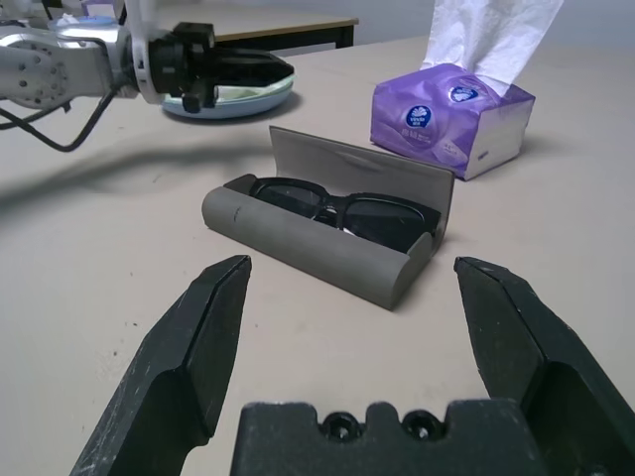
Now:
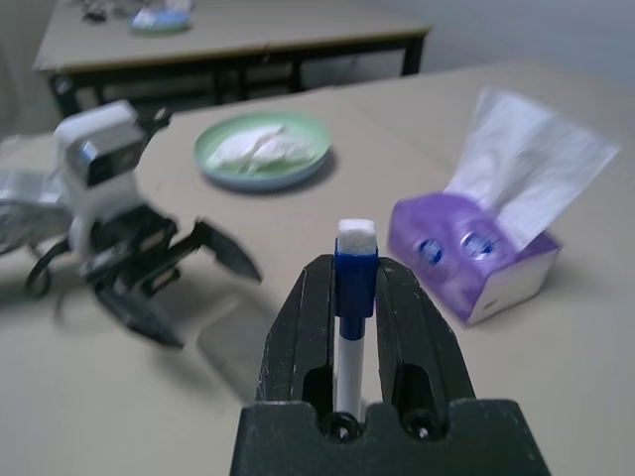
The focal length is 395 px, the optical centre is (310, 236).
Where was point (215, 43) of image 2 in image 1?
hidden
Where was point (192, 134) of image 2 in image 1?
hidden
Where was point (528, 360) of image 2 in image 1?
[528, 193]
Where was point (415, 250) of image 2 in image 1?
[403, 122]
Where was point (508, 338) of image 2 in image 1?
[505, 183]
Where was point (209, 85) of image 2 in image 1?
hidden
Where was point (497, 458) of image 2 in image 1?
on the gripper
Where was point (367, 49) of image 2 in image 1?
[302, 39]
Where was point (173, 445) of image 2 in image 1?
hidden
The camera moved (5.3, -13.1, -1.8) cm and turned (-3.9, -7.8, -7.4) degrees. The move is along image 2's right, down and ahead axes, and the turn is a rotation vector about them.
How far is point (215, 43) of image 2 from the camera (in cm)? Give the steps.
Match in image 1: hidden, so can't triangulate
Depth by eye ≈ 117.0 cm
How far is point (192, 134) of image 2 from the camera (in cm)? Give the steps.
Match in image 1: hidden, so can't triangulate
Depth by eye ≈ 64.4 cm
